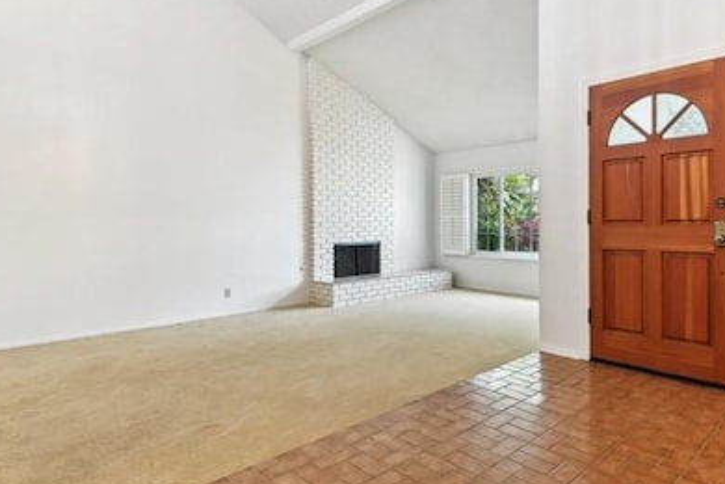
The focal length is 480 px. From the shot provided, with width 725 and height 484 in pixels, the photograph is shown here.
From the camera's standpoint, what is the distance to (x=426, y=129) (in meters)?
8.02

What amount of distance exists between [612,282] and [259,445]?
8.72ft

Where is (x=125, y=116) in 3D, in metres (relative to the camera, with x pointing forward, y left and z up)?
(5.55, 2.50, 1.37)

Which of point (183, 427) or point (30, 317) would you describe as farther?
point (30, 317)

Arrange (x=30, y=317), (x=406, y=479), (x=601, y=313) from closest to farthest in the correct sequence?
(x=406, y=479), (x=601, y=313), (x=30, y=317)

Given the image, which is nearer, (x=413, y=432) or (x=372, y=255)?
(x=413, y=432)

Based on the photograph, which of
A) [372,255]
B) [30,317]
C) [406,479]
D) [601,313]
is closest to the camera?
[406,479]

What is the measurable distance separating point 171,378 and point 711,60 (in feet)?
14.4

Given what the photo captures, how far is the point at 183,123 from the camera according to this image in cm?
591

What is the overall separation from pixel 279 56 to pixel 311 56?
0.49 m

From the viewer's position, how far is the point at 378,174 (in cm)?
788

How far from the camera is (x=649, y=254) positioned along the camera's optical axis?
10.6ft

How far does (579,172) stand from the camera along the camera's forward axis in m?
3.59

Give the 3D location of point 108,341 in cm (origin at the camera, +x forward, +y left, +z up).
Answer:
(513, 240, -95)

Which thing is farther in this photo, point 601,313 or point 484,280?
point 484,280

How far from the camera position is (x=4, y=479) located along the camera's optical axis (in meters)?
2.51

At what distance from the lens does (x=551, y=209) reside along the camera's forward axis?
377cm

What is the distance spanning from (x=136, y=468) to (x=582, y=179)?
3359 millimetres

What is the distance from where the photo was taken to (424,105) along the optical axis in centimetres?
728

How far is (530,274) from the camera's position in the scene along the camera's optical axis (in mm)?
7268

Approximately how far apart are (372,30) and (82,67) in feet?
10.6

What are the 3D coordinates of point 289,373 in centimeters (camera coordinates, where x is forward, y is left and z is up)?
(389, 53, -100)

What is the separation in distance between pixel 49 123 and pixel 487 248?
615 centimetres
